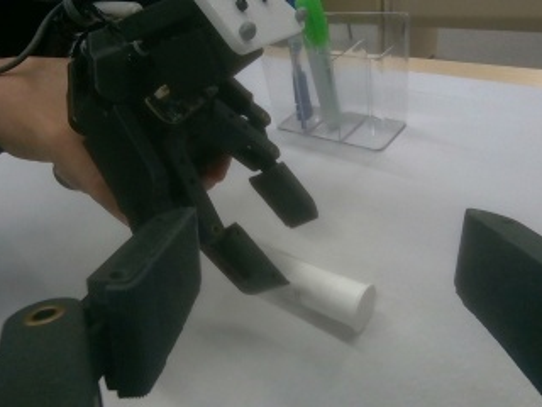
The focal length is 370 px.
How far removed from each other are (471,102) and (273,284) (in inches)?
12.18

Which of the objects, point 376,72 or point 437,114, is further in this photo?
point 437,114

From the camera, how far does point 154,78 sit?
0.151 m

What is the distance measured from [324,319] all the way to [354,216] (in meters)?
0.090

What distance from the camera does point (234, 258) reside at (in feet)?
0.570

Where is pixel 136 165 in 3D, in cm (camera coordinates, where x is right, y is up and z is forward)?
(-5.3, 1.5, 15.0)

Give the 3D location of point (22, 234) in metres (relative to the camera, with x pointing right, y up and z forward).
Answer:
(-0.221, -0.028, 0.341)

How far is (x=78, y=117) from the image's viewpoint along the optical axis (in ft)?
0.495

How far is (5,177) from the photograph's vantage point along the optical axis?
1.434 ft

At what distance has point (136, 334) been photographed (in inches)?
2.64

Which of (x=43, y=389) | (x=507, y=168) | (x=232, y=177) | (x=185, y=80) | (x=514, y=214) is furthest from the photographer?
(x=232, y=177)

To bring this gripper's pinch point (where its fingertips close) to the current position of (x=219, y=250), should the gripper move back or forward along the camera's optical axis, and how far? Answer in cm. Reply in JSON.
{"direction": "forward", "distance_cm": 6.0}

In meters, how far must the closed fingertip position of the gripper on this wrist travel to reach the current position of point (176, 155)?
0.085

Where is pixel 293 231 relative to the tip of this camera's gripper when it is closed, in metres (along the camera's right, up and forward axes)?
(0.001, -0.014, 0.162)

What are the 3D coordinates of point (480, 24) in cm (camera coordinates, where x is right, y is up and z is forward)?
(84.1, 71.8, 141.7)

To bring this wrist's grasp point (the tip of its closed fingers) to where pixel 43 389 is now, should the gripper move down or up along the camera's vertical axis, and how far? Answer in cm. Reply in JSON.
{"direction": "down", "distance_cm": 1.7}

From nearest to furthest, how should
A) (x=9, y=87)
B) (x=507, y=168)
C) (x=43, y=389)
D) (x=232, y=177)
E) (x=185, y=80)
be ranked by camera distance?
(x=43, y=389) → (x=185, y=80) → (x=9, y=87) → (x=507, y=168) → (x=232, y=177)

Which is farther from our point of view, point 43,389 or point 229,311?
point 229,311

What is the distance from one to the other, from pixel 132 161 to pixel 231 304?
0.395 feet

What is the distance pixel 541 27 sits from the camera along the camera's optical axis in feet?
4.220

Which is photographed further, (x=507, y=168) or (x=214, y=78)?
(x=507, y=168)

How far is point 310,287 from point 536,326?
0.141m

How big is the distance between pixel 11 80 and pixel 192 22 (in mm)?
125

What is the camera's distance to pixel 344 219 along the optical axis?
27.2cm

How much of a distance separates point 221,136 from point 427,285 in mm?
148

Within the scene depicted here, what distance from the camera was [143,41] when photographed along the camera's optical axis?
140mm

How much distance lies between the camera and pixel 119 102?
0.486 ft
